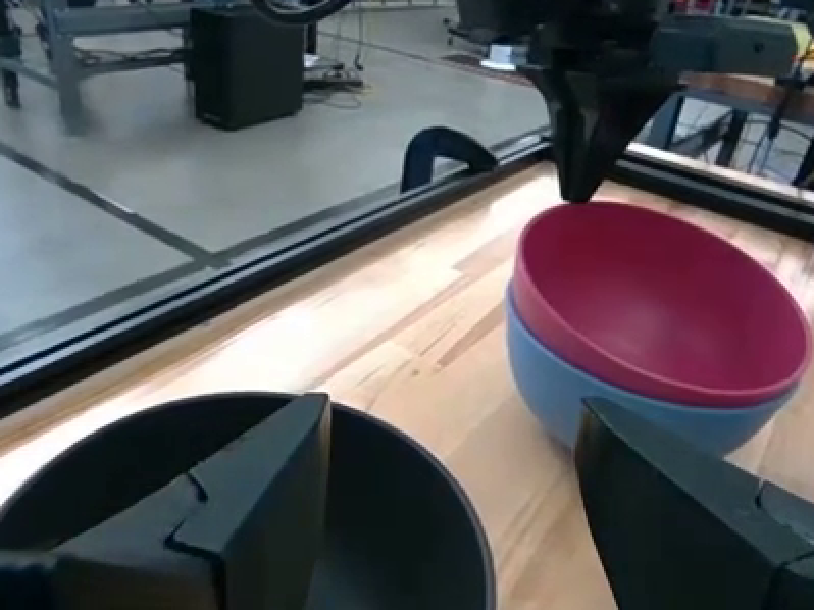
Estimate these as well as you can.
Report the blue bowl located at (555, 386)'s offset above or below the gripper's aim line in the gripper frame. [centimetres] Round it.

8 down

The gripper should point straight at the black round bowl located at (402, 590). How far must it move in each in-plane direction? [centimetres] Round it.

1 left, 13 down

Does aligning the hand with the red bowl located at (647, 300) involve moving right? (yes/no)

Yes

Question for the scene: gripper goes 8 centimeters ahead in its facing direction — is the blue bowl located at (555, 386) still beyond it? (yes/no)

Yes

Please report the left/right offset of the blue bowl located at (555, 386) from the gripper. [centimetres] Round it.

6 right

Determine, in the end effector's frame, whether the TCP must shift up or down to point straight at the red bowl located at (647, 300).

down

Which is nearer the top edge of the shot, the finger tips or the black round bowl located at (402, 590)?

The finger tips

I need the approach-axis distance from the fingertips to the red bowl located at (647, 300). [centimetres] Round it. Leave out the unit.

26

